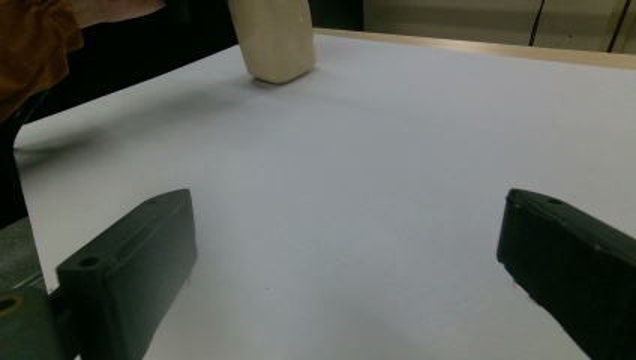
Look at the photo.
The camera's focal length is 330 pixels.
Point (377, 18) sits 160 cm from the camera.
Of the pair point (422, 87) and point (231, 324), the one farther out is point (422, 87).
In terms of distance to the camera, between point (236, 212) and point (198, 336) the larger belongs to point (236, 212).
